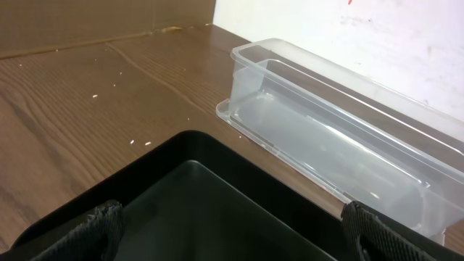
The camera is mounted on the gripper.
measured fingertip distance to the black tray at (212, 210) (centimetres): 15
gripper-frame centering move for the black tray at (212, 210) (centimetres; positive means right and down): -2, 11
